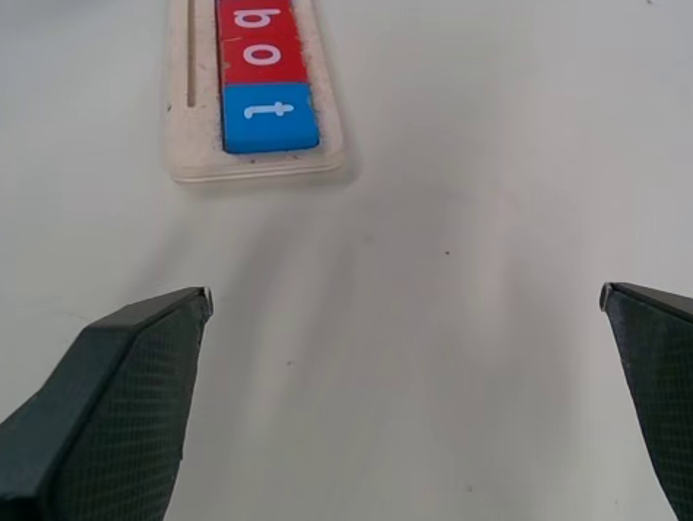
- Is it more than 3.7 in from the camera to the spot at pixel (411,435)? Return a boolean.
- true
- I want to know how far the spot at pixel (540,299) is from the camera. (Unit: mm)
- approx. 173 mm
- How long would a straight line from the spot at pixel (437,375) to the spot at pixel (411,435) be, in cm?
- approx. 1.9 cm
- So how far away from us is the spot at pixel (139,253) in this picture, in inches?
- approx. 7.0 in
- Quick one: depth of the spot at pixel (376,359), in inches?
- approx. 6.3 in
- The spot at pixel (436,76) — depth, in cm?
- approx. 23.1 cm
